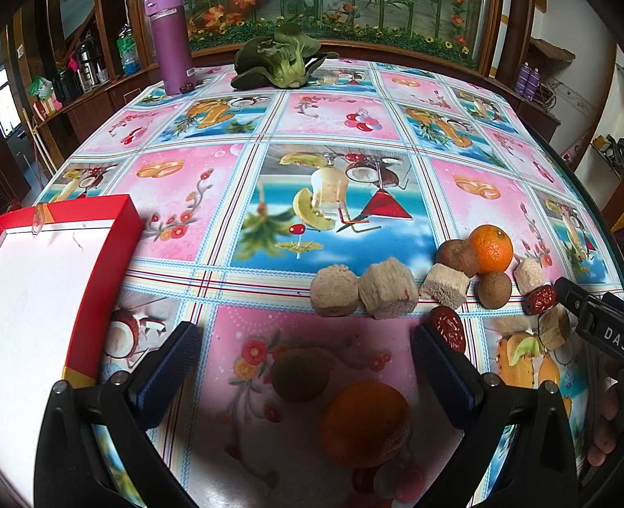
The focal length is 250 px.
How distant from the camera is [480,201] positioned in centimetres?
17.0

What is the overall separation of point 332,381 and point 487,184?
213mm

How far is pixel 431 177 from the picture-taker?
18.1 cm

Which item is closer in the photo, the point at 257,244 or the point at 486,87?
the point at 257,244

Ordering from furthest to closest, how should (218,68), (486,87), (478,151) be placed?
(486,87)
(218,68)
(478,151)

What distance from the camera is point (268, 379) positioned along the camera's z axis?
0.096 meters

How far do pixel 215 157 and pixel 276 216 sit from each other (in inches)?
3.64

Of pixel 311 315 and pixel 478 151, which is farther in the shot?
pixel 478 151

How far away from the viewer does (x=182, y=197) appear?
16.1cm

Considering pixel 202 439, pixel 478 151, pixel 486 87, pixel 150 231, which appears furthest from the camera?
pixel 486 87

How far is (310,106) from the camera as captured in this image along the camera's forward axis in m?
0.256

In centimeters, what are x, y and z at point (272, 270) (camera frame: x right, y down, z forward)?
(-2.1, 0.9, 12.9)

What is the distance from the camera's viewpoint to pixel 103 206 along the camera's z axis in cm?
12.5

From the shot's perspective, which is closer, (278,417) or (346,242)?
(278,417)

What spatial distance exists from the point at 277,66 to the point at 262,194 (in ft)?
0.761

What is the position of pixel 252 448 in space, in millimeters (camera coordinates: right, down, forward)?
(-23, 79, 77)

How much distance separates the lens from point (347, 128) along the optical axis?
0.222m

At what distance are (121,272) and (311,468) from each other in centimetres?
14.4

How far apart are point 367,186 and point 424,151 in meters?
0.089

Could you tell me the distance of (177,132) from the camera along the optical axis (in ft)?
0.741

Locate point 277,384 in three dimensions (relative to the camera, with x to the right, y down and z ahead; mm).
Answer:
(-14, 52, 89)

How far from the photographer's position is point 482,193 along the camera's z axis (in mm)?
176

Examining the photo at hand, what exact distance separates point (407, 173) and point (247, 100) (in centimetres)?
22.5
